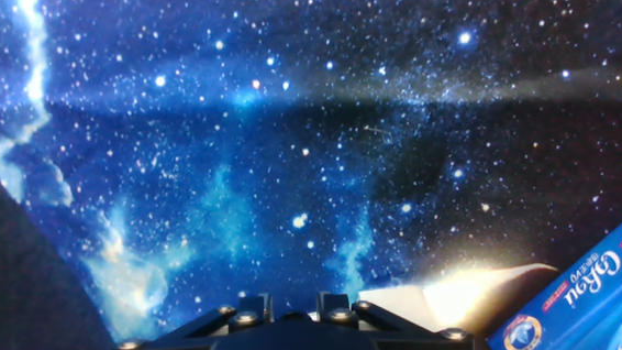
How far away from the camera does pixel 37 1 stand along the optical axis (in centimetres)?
26.3

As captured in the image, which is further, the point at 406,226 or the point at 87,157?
the point at 406,226

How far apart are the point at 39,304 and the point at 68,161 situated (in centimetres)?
9.9

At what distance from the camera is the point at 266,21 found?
0.276 meters

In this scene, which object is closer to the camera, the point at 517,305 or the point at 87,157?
the point at 87,157

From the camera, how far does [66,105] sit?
0.284 meters

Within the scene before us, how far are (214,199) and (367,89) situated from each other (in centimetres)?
11.0

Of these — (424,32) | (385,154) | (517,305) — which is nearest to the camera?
(424,32)

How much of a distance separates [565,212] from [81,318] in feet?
1.007

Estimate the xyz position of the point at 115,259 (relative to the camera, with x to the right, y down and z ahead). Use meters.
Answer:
(-0.118, 0.051, 0.320)

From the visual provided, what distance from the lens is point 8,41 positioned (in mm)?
269

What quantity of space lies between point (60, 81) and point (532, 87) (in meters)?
0.257

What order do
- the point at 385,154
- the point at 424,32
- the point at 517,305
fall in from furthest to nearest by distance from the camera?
the point at 517,305 → the point at 385,154 → the point at 424,32

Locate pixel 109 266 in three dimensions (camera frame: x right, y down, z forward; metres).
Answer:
(-0.122, 0.055, 0.322)

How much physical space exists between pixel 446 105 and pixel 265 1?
114mm

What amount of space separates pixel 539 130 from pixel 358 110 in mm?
106

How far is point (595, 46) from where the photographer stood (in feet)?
0.967

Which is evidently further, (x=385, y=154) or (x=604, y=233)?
(x=604, y=233)

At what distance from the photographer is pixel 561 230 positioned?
13.17 inches

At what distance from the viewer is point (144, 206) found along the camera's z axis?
31.0 centimetres

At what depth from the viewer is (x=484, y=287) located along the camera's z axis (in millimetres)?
346

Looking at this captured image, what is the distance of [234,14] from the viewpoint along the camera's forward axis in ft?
0.896

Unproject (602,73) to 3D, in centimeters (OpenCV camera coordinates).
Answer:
(16.3, -5.7, 30.1)
